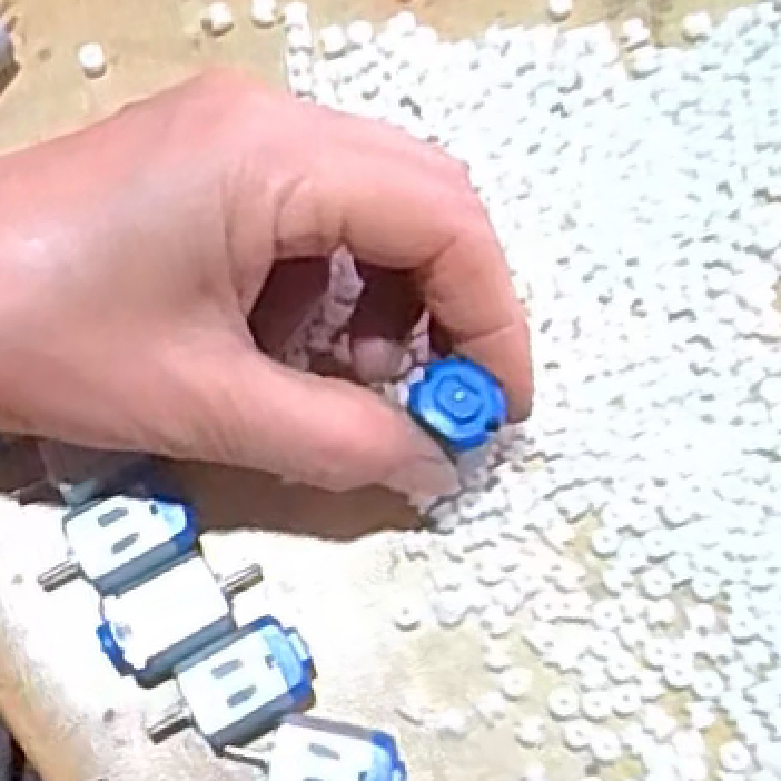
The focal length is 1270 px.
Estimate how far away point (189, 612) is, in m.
0.27
